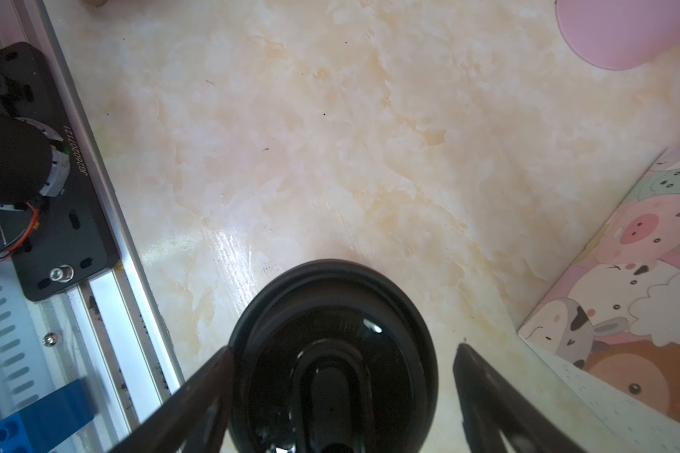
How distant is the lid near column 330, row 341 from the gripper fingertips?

0.007 metres

